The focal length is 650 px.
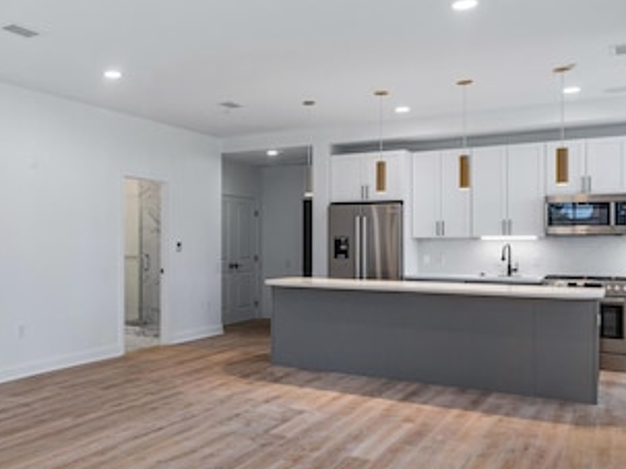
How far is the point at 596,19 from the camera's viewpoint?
4.97 metres

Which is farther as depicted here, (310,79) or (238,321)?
(238,321)

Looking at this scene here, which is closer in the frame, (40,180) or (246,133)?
(40,180)

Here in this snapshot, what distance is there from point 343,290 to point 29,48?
3.65 m

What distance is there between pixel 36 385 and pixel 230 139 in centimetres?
481

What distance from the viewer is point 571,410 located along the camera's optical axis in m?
5.54

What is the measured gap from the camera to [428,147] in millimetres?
8963

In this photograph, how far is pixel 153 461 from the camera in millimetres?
3755

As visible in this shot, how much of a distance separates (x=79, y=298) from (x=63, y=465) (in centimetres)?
341

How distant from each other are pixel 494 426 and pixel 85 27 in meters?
4.05

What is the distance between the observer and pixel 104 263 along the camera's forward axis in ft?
23.4

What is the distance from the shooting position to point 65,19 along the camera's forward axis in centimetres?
427

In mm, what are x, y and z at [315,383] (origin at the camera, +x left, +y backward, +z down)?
(5, -6172, 1395)

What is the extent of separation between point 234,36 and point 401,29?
1188 mm

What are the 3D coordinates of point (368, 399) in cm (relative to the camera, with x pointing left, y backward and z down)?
(-43, -558, 138)

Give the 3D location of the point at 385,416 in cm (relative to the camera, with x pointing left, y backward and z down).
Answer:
(-52, -506, 137)

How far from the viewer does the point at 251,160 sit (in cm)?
1059

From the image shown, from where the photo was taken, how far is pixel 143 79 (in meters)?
5.95

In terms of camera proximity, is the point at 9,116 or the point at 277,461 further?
the point at 9,116

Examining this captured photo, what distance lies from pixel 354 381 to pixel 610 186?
3530 millimetres

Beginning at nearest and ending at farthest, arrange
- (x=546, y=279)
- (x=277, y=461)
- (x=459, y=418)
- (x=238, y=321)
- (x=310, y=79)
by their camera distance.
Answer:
(x=277, y=461)
(x=459, y=418)
(x=310, y=79)
(x=546, y=279)
(x=238, y=321)

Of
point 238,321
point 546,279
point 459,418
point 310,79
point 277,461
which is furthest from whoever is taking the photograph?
point 238,321

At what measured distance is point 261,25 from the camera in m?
4.66
